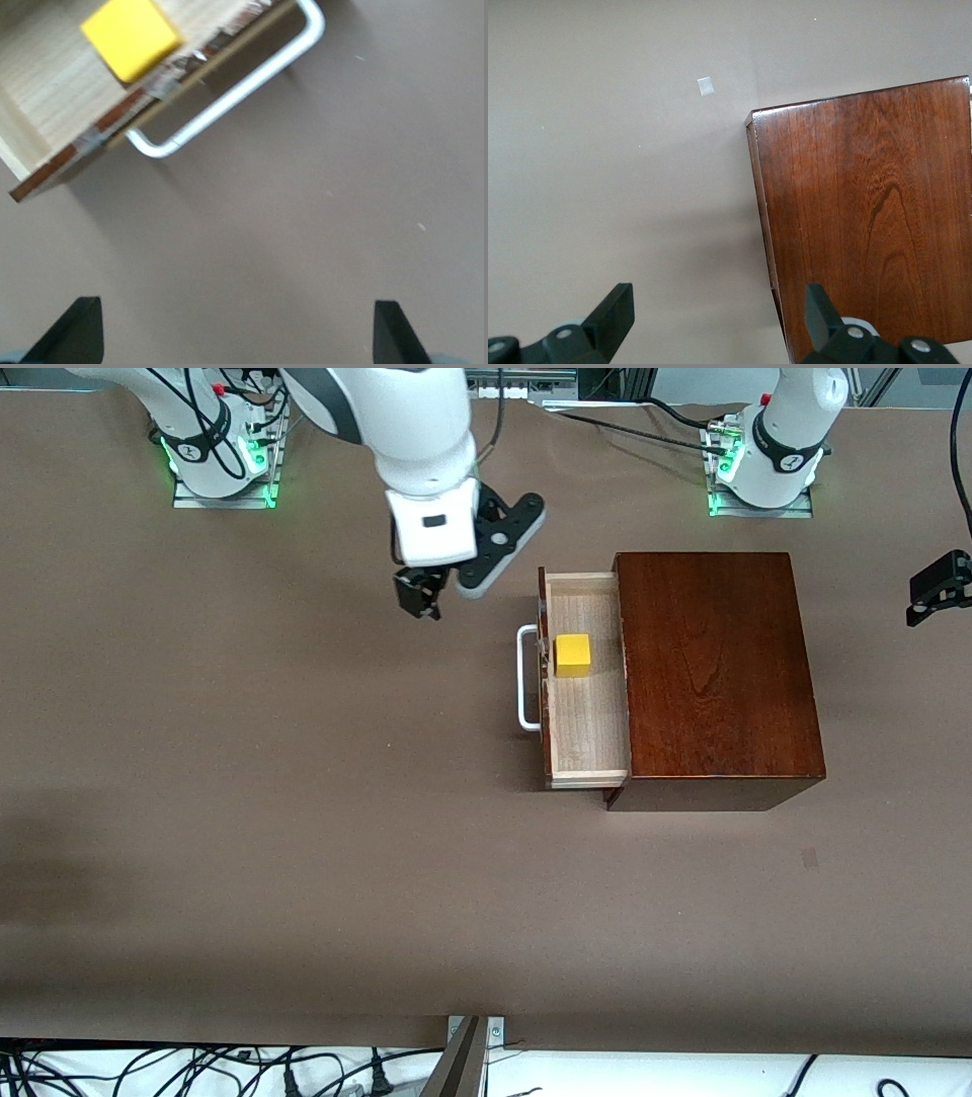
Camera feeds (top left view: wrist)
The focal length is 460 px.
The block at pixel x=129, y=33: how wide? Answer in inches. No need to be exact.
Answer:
2 in
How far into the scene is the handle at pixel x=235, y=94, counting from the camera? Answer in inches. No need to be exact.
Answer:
13 in
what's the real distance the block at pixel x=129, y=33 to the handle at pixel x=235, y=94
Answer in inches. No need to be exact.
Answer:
3 in
